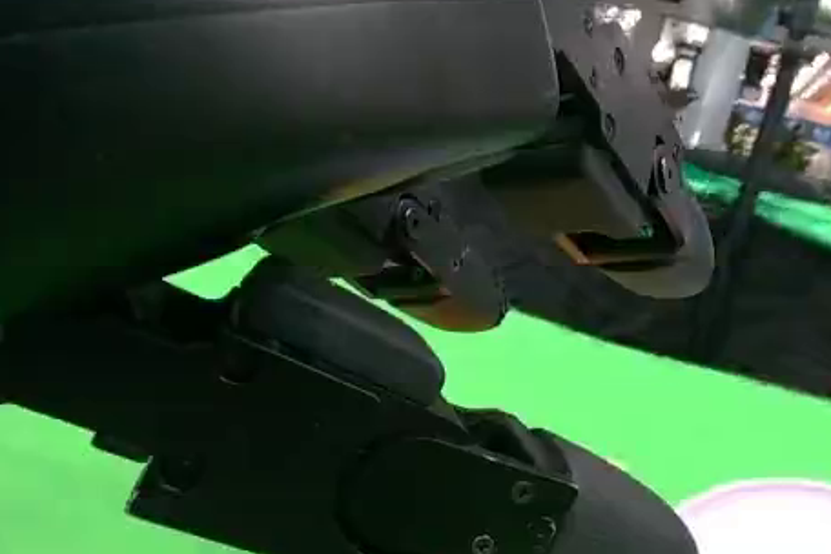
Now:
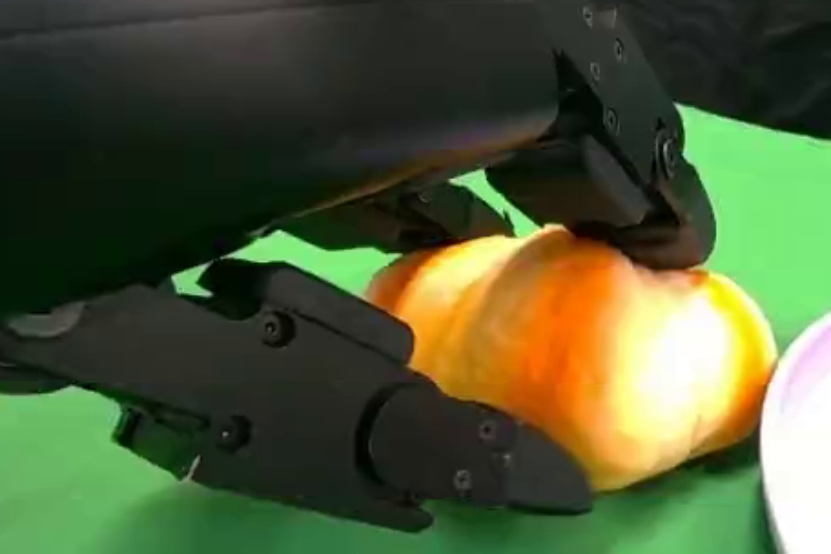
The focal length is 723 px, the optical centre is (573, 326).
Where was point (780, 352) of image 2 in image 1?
hidden
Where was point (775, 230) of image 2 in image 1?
[635, 436]
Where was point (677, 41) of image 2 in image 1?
[529, 261]
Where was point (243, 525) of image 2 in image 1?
out of view
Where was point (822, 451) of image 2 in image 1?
out of view
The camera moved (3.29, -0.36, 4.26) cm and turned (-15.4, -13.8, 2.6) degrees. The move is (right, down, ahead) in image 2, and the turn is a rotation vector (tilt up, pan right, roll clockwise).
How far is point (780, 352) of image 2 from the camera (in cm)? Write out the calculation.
Match in image 1: hidden, so can't triangulate
Estimated depth ≈ 22.6 cm
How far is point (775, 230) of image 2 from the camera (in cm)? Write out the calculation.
Match in image 1: (635, 436)
Lens distortion: small
Corrected for the turn = (635, 436) rotated by (15.4, 13.8, -2.6) degrees = (819, 233)
Disparity in x = 819 - 775 = 44 px
Pixels from centre = 819 - 573 = 246 px
Depth = (focal length · move right - pixels from centre · move ahead) / disparity = (723 · 3.29 - 246 · 4.26) / 44 = (2378.67 - 1047.96) / 44 = 1330.71 / 44 = 30.2 cm
